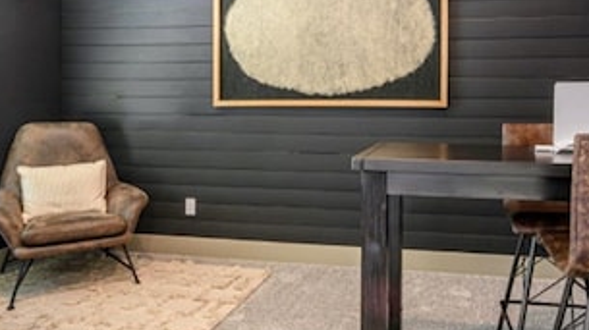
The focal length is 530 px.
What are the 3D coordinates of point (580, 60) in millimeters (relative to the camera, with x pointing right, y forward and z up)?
(1795, 3165, 656)

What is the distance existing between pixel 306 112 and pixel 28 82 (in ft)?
6.49

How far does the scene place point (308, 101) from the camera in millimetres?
3623

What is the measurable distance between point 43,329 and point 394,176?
199 centimetres

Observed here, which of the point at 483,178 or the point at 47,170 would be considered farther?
the point at 47,170

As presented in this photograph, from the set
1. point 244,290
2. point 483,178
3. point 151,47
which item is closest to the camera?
point 483,178

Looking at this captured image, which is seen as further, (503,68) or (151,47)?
(151,47)

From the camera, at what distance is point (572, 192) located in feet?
5.22

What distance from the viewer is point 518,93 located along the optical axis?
330cm

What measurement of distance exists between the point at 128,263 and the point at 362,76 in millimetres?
1930

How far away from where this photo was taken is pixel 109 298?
10.4 feet

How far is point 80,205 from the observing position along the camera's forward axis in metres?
3.51

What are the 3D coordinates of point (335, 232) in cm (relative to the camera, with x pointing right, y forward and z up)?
(29, 372, -45)

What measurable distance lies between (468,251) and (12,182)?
2966 millimetres

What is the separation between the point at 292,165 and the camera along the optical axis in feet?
12.3

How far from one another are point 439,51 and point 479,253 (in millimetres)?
1345

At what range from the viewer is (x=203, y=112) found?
388 centimetres

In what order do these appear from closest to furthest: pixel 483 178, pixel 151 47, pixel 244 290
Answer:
pixel 483 178
pixel 244 290
pixel 151 47

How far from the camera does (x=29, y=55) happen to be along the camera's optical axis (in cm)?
381

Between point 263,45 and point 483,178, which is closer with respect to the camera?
point 483,178

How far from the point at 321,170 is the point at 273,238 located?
0.60 metres

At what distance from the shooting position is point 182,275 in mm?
3572

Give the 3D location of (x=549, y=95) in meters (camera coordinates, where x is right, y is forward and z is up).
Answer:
(1.62, 3.25, 0.45)
